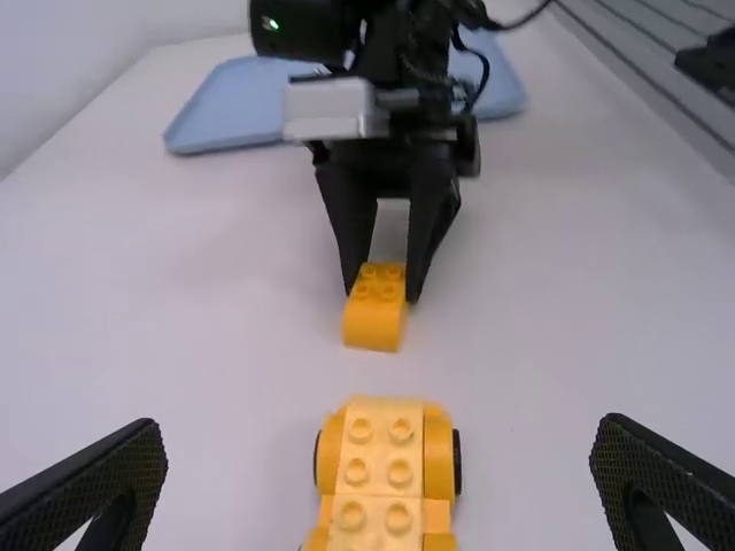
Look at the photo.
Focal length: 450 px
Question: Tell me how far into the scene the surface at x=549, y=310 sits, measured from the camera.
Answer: 257 mm

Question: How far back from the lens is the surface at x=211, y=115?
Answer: 523 mm

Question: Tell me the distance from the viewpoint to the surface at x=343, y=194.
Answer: 254 mm

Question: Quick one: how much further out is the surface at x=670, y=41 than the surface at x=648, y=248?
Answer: 173 mm

